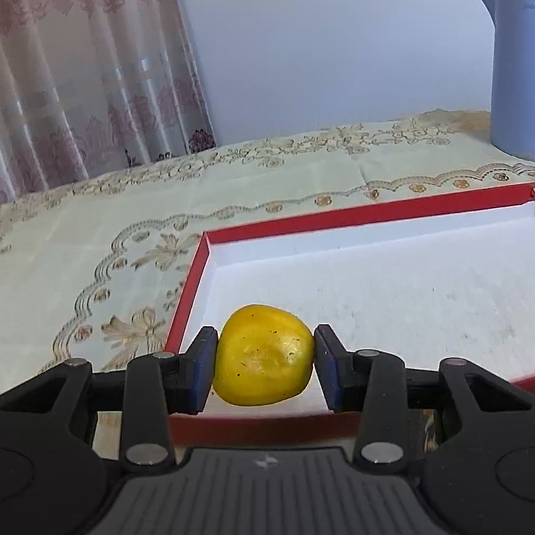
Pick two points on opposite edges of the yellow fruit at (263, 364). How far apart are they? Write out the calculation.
True size ≈ 3.7 cm
Edges: (259, 405), (270, 306)
Apparent size = sqrt((270 - 259)^2 + (405 - 306)^2) = 100 px
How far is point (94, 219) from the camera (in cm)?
50.6
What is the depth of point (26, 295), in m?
0.375
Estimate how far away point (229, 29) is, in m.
1.171
